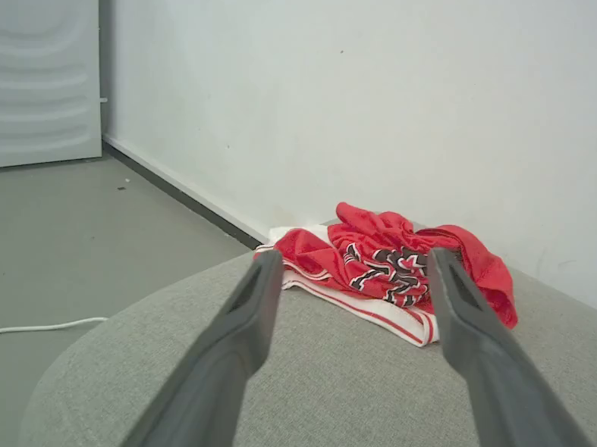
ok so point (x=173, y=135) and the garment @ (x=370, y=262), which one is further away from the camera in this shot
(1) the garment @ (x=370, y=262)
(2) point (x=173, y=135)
2
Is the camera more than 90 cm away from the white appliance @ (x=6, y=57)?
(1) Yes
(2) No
1
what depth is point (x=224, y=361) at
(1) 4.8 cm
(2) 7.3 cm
2
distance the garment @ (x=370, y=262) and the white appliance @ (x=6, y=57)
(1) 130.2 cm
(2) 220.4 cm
1
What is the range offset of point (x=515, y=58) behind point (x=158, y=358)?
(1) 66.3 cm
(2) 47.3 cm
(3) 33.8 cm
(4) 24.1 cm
4
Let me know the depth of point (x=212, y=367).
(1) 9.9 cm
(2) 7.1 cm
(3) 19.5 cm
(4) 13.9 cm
2
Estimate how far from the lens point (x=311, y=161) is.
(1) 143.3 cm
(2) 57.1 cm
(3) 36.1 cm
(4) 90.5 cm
4
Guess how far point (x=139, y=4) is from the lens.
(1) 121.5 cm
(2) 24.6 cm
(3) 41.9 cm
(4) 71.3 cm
1
